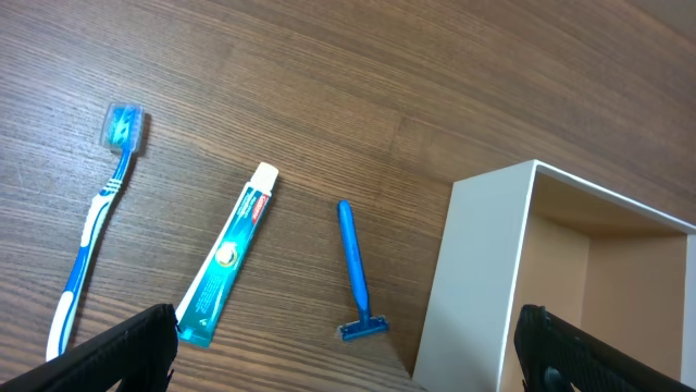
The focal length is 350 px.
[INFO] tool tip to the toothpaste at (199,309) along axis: 0.124 meters
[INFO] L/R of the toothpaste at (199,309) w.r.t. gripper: left
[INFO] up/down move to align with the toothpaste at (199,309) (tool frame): down: 0.115 meters
